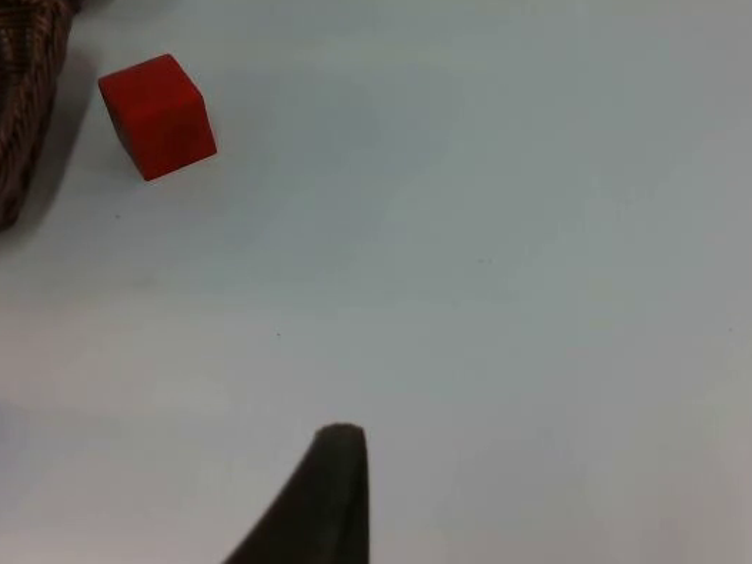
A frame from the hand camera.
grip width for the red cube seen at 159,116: 5.8 centimeters
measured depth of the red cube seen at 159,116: 51.5 centimeters
